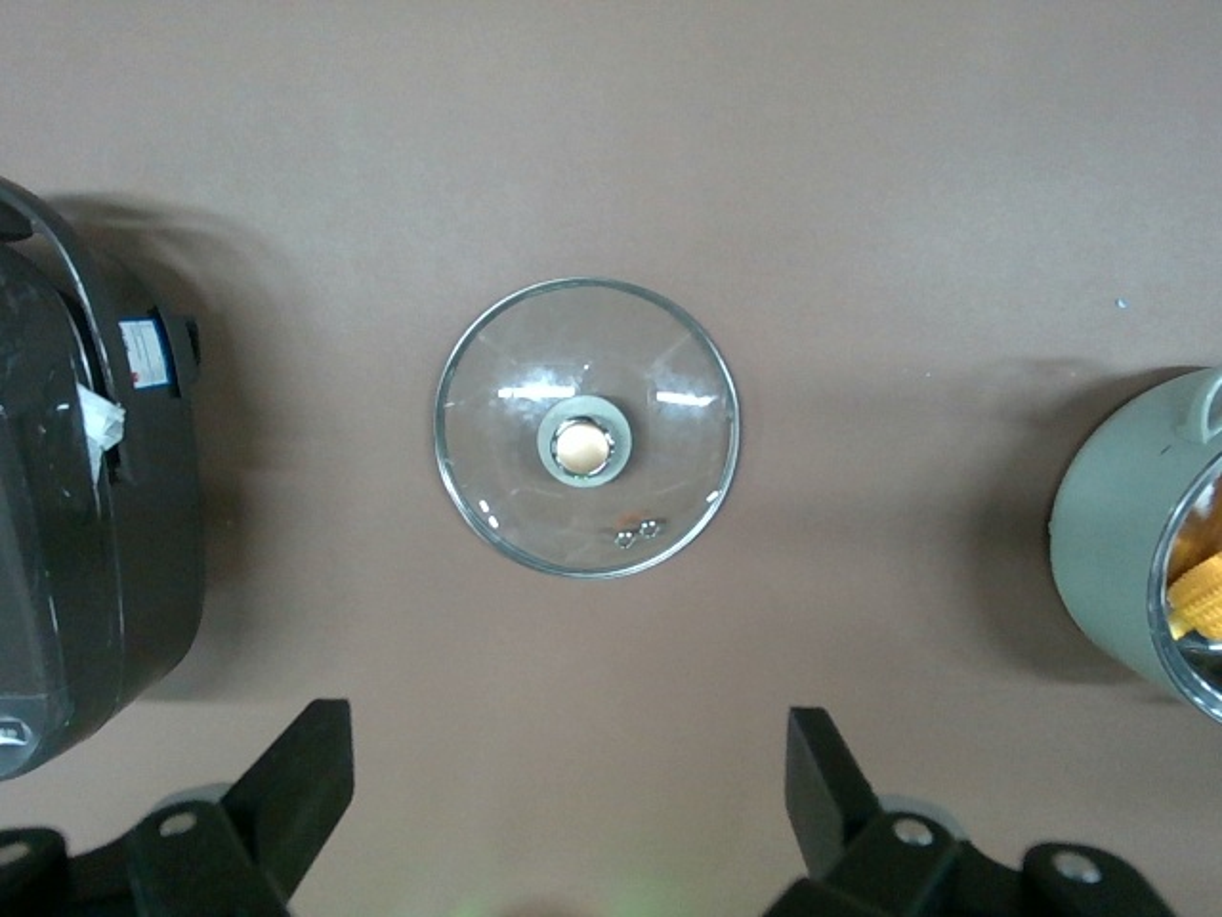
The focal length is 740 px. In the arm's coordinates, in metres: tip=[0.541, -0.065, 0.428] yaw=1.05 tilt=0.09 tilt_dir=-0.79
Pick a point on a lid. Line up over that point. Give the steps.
Lid: pixel (506, 449)
Going straight down, the gripper lands at: (615, 458)
Offset right in the image ≈ -0.087 m
Offset up in the image ≈ 0.003 m
Image right, in the arm's axes = (cos(yaw), sin(yaw)) = (cos(1.05), sin(1.05)) = (0.498, 0.867)
Image up, in the arm's axes = (-sin(yaw), cos(yaw)) = (-0.867, 0.498)
Move = offset right · image right + offset up · image up = -0.087 · (0.498, 0.867) + 0.003 · (-0.867, 0.498) = (-0.046, -0.074) m
Goal = tip + move = (0.541, -0.065) + (-0.046, -0.074) = (0.495, -0.139) m
Distance to move = √((-0.046)² + (-0.074)²) = 0.087 m
Already lined up (within 0.02 m)? 0.087 ≥ 0.02, so no
